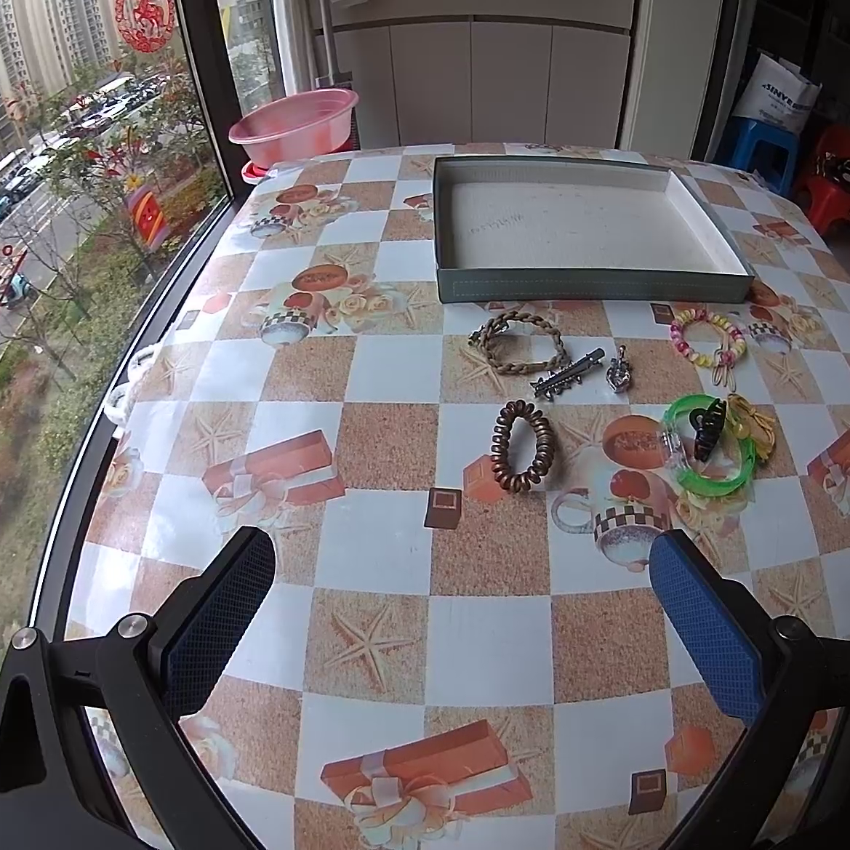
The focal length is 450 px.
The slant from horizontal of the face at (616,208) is 1 degree.
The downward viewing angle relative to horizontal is 57 degrees.
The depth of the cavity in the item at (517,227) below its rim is 0.029 metres.
